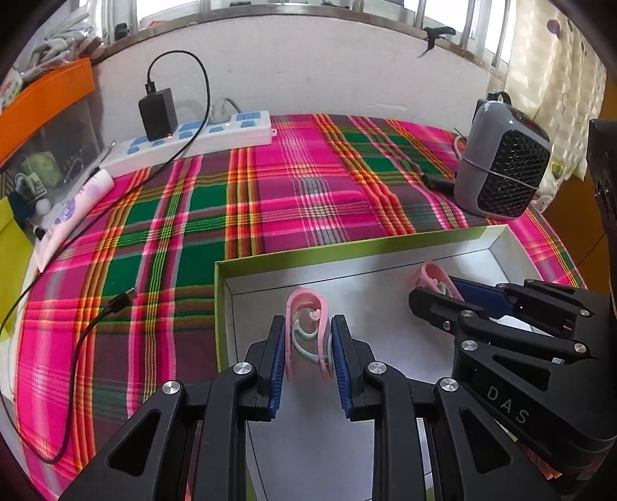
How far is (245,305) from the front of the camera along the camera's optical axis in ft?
0.465

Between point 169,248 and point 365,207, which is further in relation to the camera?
point 365,207

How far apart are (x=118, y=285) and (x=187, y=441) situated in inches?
5.83

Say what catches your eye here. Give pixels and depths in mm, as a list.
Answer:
- green-rimmed box (220,308): 112 mm
- pink clip (307,335): 113 mm

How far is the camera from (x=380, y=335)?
135 mm

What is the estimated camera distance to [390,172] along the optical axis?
249 mm

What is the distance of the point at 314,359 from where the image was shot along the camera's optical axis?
11.3 cm

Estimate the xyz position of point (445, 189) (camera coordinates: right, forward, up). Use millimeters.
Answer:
(159, 235, 85)

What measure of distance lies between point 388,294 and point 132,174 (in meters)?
0.326

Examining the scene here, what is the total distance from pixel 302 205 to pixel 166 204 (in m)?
0.135

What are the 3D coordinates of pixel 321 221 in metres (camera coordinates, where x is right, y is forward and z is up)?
(0.011, 0.190, 0.033)

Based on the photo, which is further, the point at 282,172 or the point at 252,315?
the point at 282,172

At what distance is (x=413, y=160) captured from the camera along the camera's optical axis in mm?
277

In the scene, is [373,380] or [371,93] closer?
[373,380]

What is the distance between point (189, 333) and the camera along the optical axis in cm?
12.8

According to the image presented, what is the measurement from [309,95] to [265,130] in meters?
0.206

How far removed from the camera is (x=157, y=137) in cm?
23.5

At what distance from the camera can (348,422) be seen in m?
0.104
